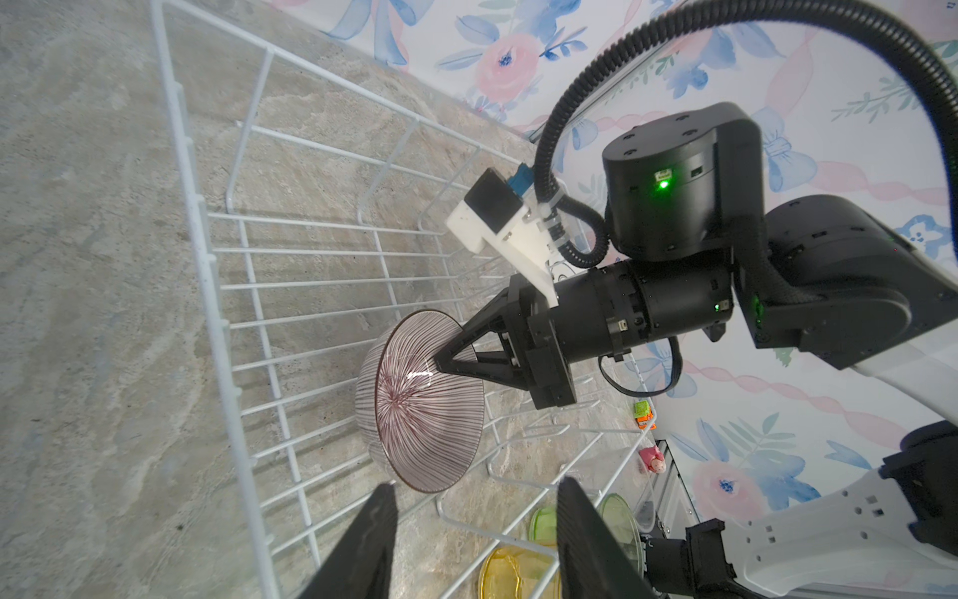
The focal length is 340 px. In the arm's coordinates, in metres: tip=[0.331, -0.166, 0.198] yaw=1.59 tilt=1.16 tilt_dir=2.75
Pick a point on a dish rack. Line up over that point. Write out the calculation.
Dish rack: pixel (301, 506)
Spot straight below the gripper: (267, 513)
Gap right in the image ≈ 0.020 m
Gap up in the image ≈ 0.004 m
Image right, in the arm's axes = (cos(yaw), sin(yaw)) = (cos(1.59), sin(1.59)) = (-0.019, 1.000)
Image up, in the arm's axes = (-sin(yaw), cos(yaw)) = (-1.000, -0.019)
Move = gap right × image right + gap up × image up = 0.020 × (-0.019, 1.000) + 0.004 × (-1.000, -0.019) = (-0.004, 0.020) m
Goal = tip + move = (0.331, -0.166) + (-0.004, 0.020) = (0.327, -0.146) m
Length of the move = √((-0.004)² + 0.020²) = 0.02040 m
Lined up before moving (within 0.02 m)? 0.02040 ≥ 0.02, so no
